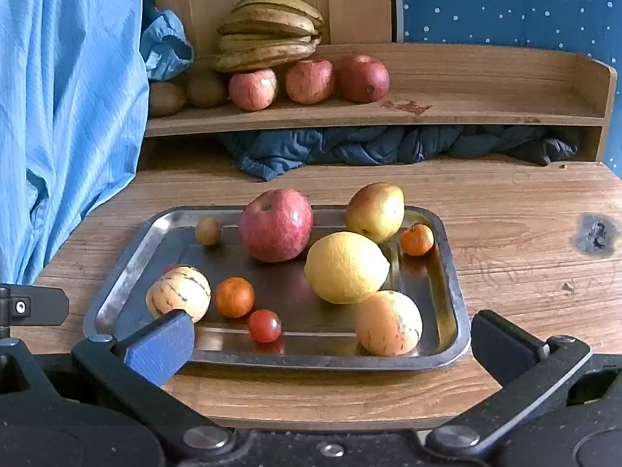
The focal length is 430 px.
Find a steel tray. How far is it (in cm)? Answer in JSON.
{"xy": [319, 331], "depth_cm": 31.3}
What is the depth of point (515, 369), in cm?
9.6
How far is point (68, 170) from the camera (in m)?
0.431
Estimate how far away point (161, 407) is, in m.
0.062
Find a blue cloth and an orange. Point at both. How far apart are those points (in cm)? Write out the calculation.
Blue cloth: at (19, 0), depth ≈ 30.6 cm
Orange: at (236, 292), depth ≈ 31.9 cm
Difference in the image plane ≈ 36.5 cm
Depth difference = 31.9 - 30.6 = 1.3 cm
Straight-line distance = √(difference in the image plane² + depth difference²) = √(36.5² + 1.3²) = 36.5 cm
